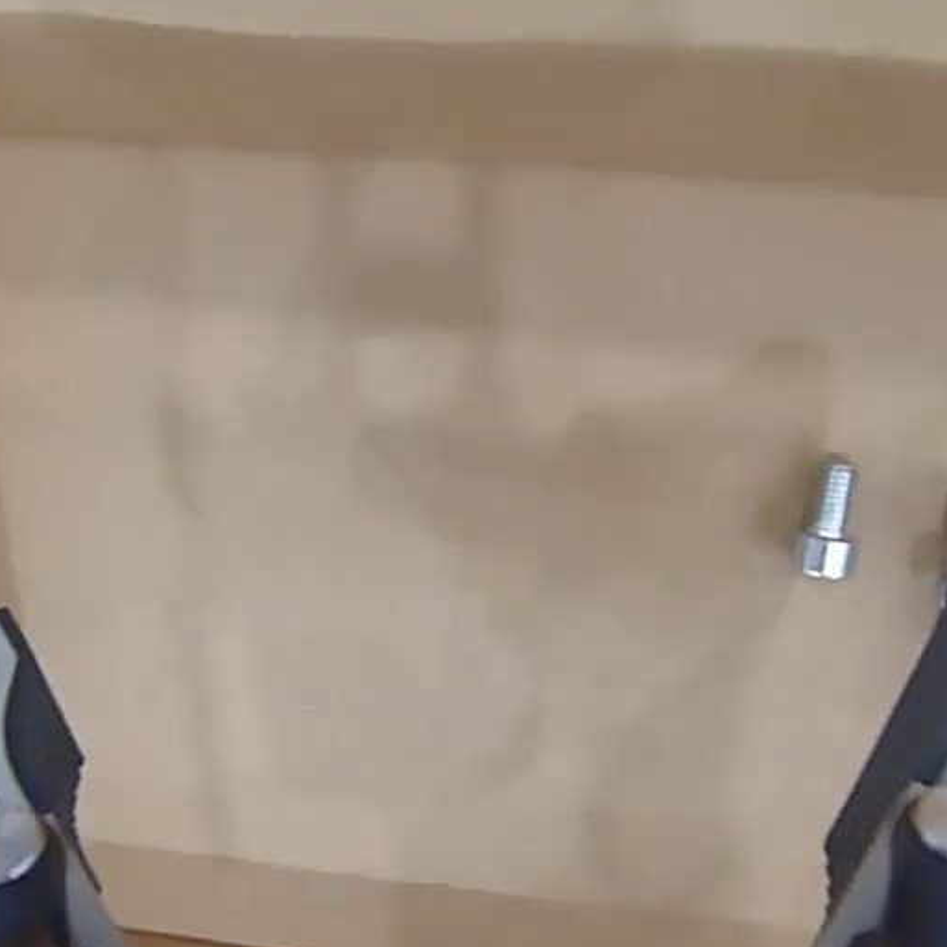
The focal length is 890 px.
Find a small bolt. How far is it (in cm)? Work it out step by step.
Pixel: (829, 523)
Edge pixels: (824, 580), (830, 457)
Size in the image = √((830 − 824)² + (580 − 457)²) = 123 px
Physical size ≈ 2.3 cm
Depth = focal length × physical size / size in the image = 890 × 2.3 / 123 = 16.6 cm
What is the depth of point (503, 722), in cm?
19.7
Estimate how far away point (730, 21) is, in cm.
8.6
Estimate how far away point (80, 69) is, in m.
0.11
